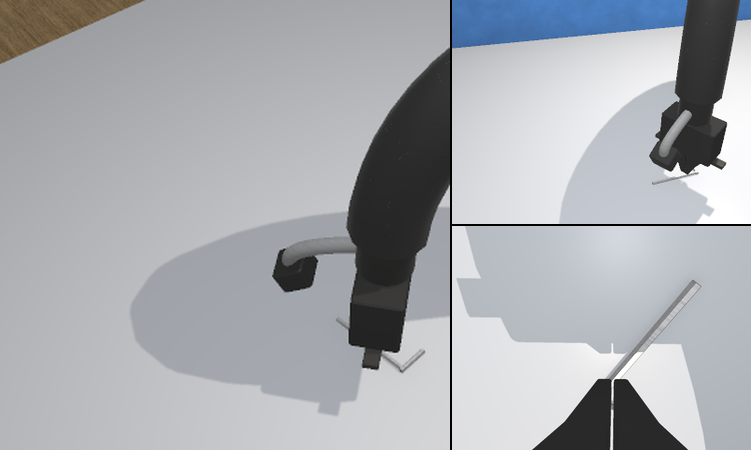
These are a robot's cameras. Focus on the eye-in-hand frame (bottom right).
**Depth estimate for the hex key at <655, 331>, please. [millimeters]**
~107 millimetres

**Depth estimate for the spot at <717, 363>, please. [millimeters]**
~119 millimetres

**Depth estimate for the spot at <682, 348>, please. [millimeters]**
~116 millimetres

**Depth estimate for the spot at <566, 406>, please. [millimeters]**
~139 millimetres

**Depth estimate for the spot at <732, 406>, please. [millimeters]**
~133 millimetres

**Depth estimate for the spot at <619, 329>, please. [millimeters]**
~113 millimetres

**From the camera, how far is the spot at <718, 256>? [millimeters]**
~94 millimetres

